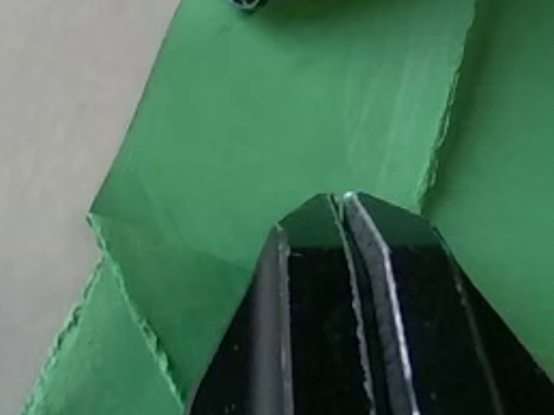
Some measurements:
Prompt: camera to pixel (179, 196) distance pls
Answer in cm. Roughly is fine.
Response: 11

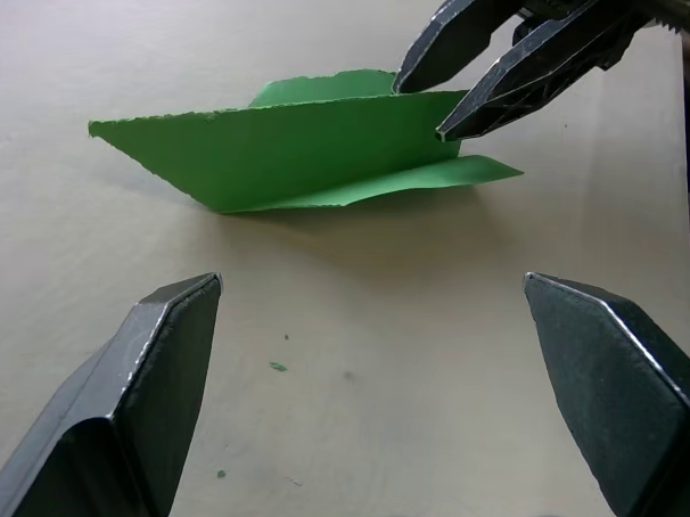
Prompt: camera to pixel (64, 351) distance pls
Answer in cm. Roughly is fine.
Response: 13

